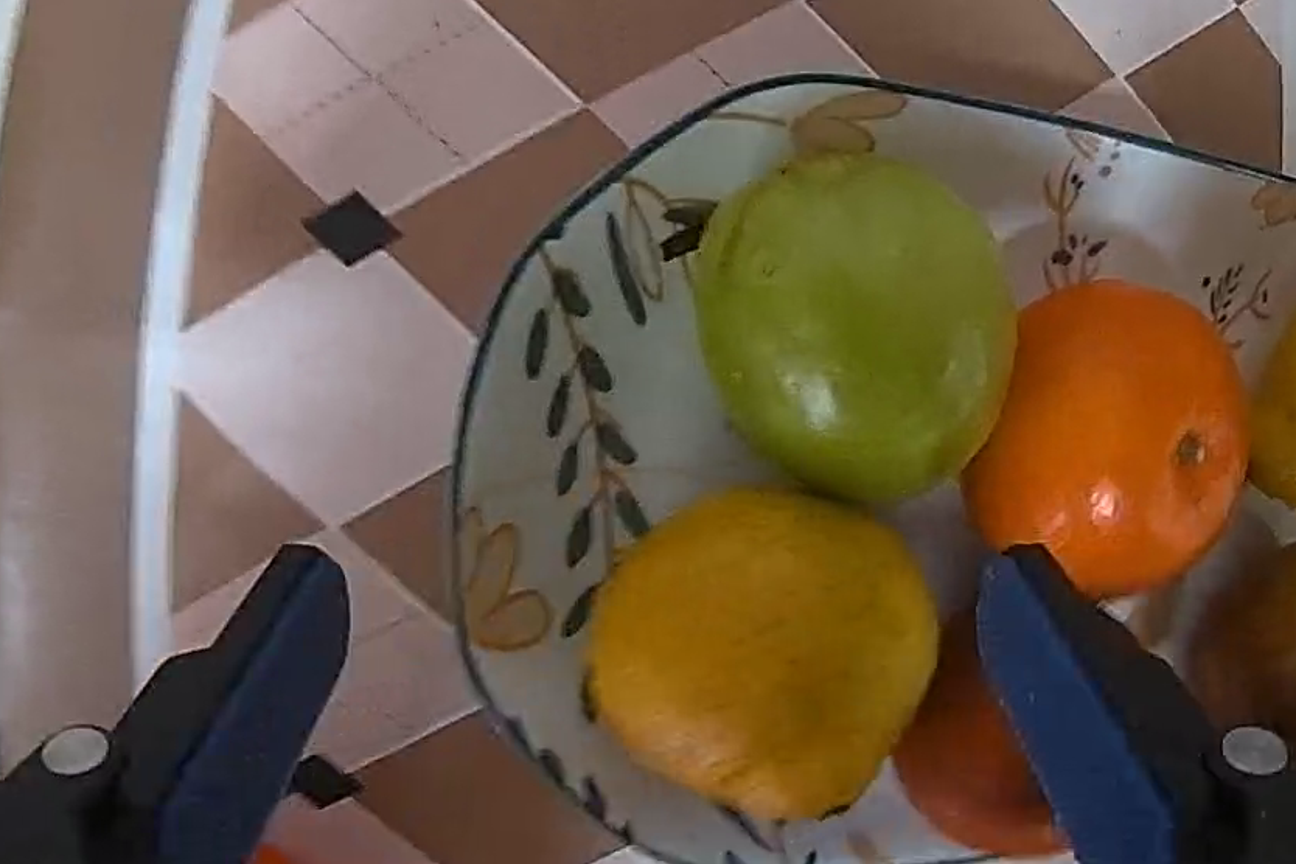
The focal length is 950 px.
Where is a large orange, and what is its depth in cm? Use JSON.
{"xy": [1113, 456], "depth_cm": 15.0}
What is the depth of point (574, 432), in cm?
17.5
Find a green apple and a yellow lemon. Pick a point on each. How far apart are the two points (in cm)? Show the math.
Green apple: at (853, 314), depth ≈ 13.8 cm
Yellow lemon: at (768, 631), depth ≈ 13.4 cm
Difference in the image plane ≈ 4.8 cm
Depth difference = 13.8 − 13.4 = 0.4 cm
Straight-line distance = √(difference in the image plane² + depth difference²) = √(4.8² + 0.4²) = 4.8 cm
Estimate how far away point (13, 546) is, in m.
0.17
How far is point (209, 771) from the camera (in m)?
0.07
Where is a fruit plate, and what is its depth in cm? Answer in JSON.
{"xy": [594, 428], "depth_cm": 17.8}
